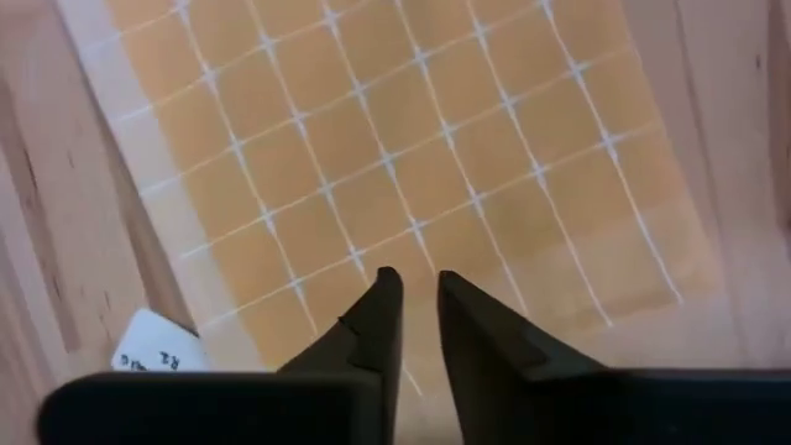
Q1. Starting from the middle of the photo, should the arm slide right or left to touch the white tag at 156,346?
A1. left

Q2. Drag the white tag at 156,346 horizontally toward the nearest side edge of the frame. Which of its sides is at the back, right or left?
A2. right

